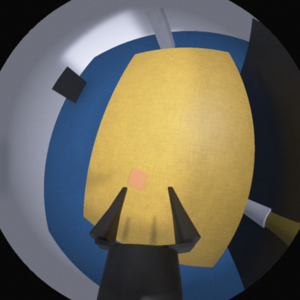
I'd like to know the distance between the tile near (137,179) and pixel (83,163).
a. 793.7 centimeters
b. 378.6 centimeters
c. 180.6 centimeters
c.
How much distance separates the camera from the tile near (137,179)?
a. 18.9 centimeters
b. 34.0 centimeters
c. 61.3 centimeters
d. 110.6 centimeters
b.
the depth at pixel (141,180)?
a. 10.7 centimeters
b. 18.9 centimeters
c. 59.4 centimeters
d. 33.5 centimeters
d.
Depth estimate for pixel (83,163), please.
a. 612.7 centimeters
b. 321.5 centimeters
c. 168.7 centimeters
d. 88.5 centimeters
c.
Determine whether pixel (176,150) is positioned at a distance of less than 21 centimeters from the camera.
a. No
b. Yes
a.
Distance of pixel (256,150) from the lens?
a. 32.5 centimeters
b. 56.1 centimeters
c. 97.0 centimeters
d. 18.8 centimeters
a.
